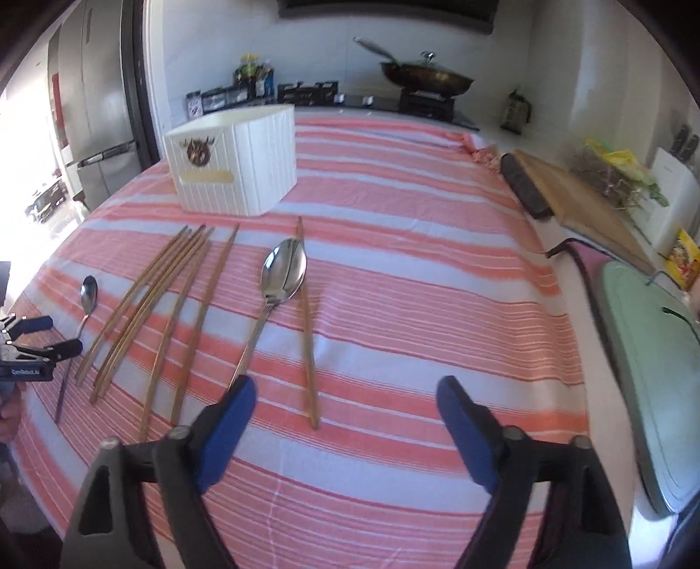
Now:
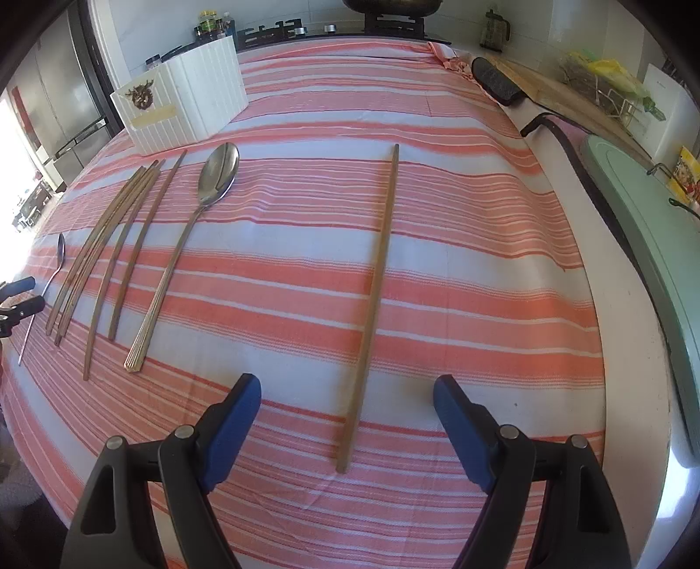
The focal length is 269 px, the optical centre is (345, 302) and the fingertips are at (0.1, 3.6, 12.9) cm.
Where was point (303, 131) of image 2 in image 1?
[360, 235]
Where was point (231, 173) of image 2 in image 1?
[300, 278]
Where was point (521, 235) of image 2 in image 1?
[540, 362]
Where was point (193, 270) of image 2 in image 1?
[267, 375]
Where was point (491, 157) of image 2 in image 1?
[521, 283]
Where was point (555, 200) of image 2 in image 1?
[567, 322]
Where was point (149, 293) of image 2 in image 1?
[218, 388]
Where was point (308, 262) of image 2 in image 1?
[379, 386]
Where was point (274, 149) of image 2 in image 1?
[334, 251]
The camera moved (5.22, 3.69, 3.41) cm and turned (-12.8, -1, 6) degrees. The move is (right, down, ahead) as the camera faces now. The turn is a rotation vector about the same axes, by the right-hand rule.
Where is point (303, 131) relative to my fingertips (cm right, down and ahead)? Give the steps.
In image 1: (360, 235)
Lens distortion: too large to triangulate
Estimated depth ≈ 23.2 cm
Right of the camera ≈ -4.2 cm
Down from the camera ≈ -17.4 cm
From the fingertips = (right, down, depth) - fingertips = (-4.2, -17.4, 23.2) - (0.1, 3.6, 12.9) = (-4.3, -21.0, 10.3) cm
Between the fingers? no
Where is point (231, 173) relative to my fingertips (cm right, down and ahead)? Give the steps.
In image 1: (300, 278)
Lens distortion: too large to triangulate
Estimated depth ≈ 19.0 cm
Right of the camera ≈ -9.4 cm
Down from the camera ≈ -10.7 cm
From the fingertips = (right, down, depth) - fingertips = (-9.4, -10.7, 19.0) - (0.1, 3.6, 12.9) = (-9.5, -14.3, 6.1) cm
Between the fingers? no
